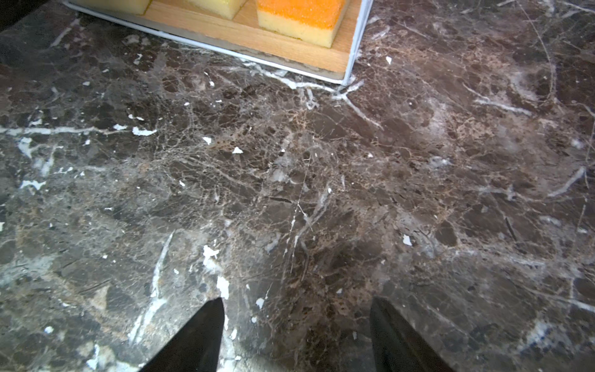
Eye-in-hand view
[request] Estimate the distance between the camera and the marble at pixel [195, 179]. (Unit: cm)
[reply] 17.1 centimeters.
[request] how much do i slide the jaws over and up or down so they're lined up on the marble at pixel [195, 179]
(Unit: cm)
[reply] Left: 7.9 centimeters, up: 2.0 centimeters.
